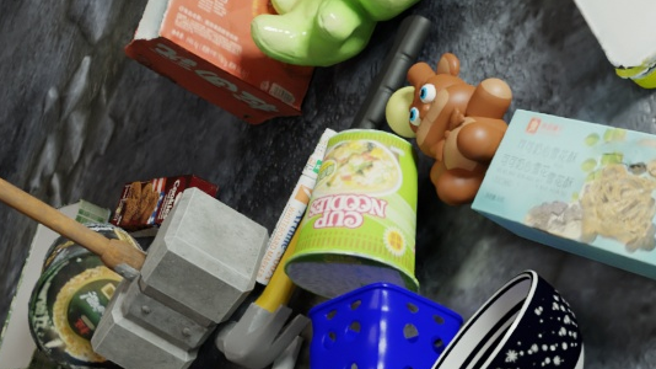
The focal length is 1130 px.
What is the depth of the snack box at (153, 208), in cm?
116.1
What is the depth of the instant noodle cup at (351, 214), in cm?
83.1
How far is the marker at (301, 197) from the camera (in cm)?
98.1
